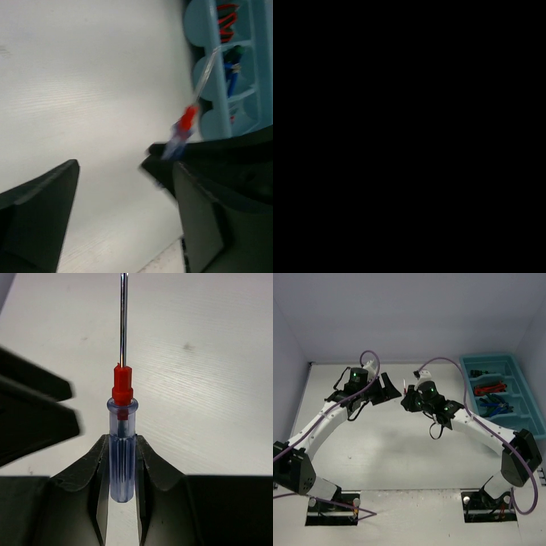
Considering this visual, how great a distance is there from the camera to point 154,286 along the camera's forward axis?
376 millimetres

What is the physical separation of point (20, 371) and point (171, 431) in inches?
8.91

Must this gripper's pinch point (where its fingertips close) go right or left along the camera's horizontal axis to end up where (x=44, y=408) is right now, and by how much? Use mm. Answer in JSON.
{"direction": "left", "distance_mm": 31}

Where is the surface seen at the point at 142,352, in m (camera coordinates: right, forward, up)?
(0.008, 0.364, 0.093)

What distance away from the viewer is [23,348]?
473 millimetres

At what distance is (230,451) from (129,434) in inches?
8.53

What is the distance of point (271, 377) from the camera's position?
0.954 feet

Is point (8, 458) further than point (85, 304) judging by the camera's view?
No

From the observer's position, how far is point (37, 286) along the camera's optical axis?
49.1cm

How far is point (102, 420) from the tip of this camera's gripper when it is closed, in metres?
0.23

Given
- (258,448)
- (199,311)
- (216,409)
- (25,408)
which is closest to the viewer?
(25,408)

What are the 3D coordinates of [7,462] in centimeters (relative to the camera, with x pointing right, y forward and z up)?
(-5.8, 9.6, -2.3)

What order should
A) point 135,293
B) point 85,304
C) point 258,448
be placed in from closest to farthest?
point 258,448 → point 135,293 → point 85,304

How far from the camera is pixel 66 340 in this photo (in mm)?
430

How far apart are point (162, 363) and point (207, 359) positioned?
6.5 cm

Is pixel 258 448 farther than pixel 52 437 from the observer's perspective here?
Yes

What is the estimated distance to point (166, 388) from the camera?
0.34 m

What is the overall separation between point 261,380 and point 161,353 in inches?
5.61

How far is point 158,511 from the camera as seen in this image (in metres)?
0.05

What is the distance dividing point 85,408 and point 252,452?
0.853 ft

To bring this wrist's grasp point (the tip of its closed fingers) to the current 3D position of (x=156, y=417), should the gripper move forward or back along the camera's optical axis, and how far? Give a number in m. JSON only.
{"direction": "forward", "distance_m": 0.188}

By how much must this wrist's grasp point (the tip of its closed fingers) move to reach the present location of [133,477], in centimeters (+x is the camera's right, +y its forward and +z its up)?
(0.8, -1.8, -2.0)

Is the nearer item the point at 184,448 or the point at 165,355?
the point at 184,448

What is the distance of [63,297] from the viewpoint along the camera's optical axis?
453 millimetres

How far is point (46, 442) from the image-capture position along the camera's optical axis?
10.3cm

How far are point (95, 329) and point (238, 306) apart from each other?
0.23 metres

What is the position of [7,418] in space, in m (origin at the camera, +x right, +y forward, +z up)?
(-0.056, 0.093, -0.004)
